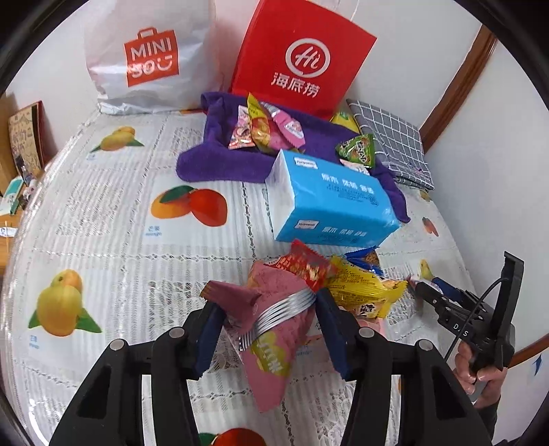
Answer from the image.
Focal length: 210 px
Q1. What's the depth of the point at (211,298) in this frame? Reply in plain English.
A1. Somewhere near 9.7 centimeters.

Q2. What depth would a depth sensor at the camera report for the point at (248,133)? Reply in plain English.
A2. Approximately 28.1 centimeters.

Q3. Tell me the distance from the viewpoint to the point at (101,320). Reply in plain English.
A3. That's 11.8 centimeters.

